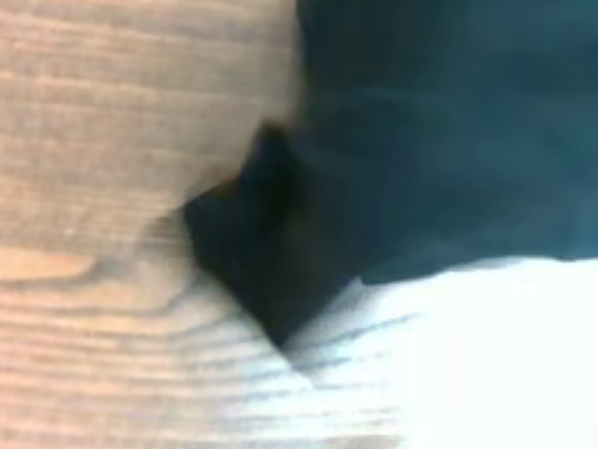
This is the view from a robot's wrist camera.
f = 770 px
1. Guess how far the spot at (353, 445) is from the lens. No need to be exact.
That's 12 in.
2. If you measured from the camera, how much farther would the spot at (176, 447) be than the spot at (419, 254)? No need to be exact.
Depth difference is 2 in.
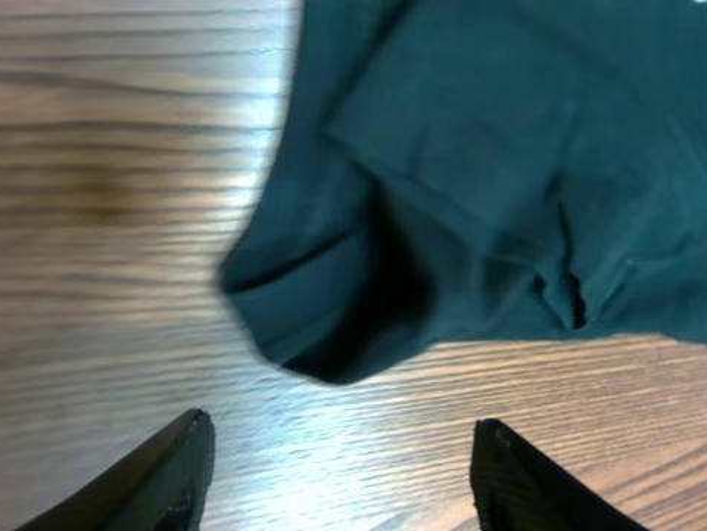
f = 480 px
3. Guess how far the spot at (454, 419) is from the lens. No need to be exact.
That's 8 in.
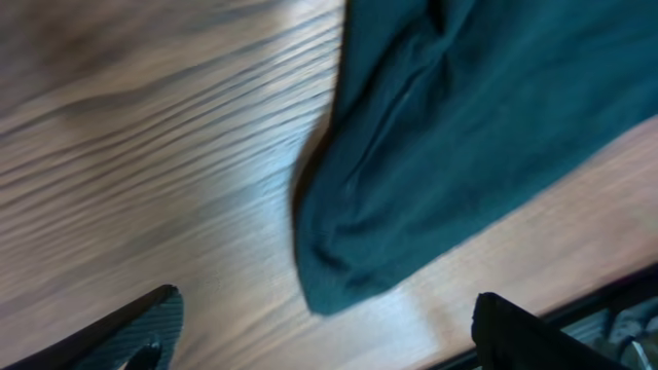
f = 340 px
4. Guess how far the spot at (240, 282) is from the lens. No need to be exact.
That's 8 in.
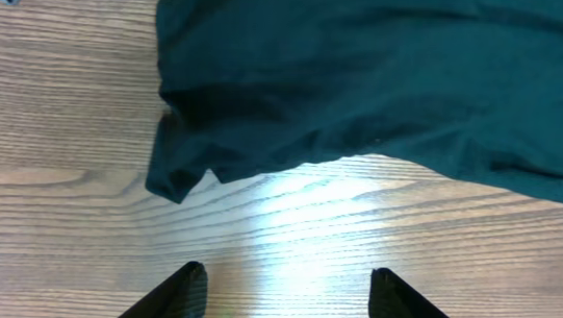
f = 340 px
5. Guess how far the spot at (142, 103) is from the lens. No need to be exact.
That's 9 in.
